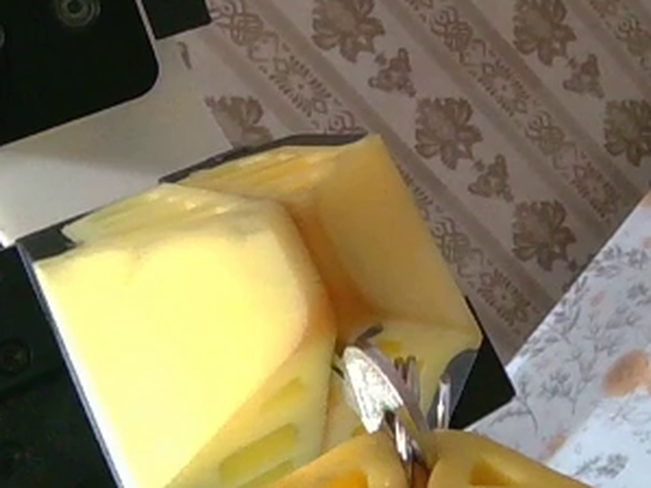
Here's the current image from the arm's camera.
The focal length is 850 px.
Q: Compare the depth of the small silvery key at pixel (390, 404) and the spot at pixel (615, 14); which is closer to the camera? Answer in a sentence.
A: Between the small silvery key at pixel (390, 404) and the spot at pixel (615, 14), the lens is nearest to the small silvery key at pixel (390, 404).
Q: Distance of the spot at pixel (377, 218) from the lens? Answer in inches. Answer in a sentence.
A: The distance between the lens and the spot at pixel (377, 218) is 4.2 inches.
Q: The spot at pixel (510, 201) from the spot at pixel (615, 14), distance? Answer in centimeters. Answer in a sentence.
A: In the real scene, the spot at pixel (510, 201) and the spot at pixel (615, 14) are separated by 21.9 centimeters, point to point.
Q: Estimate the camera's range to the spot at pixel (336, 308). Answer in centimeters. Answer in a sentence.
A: Looking through the camera, the spot at pixel (336, 308) is about 9.3 centimeters away.
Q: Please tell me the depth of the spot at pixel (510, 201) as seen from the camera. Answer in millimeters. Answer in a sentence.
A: From the viewpoint of this photo, the spot at pixel (510, 201) is 790 millimeters away.
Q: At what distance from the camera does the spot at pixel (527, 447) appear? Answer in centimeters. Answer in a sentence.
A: The spot at pixel (527, 447) is at a depth of 59.7 centimeters.
